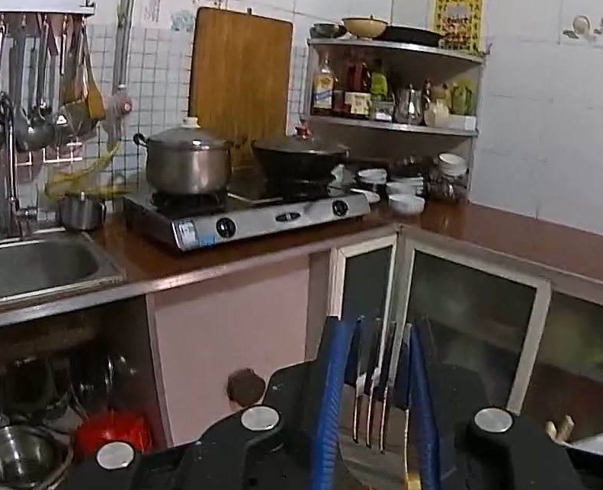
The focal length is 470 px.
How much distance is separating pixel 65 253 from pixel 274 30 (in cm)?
112.9

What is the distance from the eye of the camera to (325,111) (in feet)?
6.164

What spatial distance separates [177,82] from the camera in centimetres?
149.8

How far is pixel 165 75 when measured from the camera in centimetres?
145.9

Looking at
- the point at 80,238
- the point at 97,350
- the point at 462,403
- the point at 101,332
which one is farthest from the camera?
the point at 97,350

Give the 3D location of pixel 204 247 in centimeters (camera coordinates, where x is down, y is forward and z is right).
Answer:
(0.7, 119.7, -24.9)

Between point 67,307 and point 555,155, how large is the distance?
174.2cm

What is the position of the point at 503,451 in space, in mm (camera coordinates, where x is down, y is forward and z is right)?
(35, 69, 32)

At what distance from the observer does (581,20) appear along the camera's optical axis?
144.7 centimetres

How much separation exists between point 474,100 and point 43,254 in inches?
68.05

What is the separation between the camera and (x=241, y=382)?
52.72 inches

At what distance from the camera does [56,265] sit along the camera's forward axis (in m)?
1.013

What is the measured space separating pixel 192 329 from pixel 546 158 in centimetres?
146.9

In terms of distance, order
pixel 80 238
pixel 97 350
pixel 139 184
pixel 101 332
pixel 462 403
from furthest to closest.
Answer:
pixel 139 184 > pixel 97 350 > pixel 80 238 > pixel 101 332 > pixel 462 403

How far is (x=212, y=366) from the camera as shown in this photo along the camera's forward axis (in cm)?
124.2

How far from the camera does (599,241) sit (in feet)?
4.830

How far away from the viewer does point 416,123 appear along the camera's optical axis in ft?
5.972

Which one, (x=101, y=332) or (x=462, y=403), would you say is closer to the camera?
(x=462, y=403)

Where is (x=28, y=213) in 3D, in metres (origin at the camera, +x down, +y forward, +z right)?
(-0.074, 1.177, -0.781)

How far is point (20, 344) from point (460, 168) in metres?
1.718

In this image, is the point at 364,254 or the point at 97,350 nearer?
the point at 97,350

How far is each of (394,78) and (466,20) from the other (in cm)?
43.1

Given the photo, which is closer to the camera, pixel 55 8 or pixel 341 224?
pixel 55 8
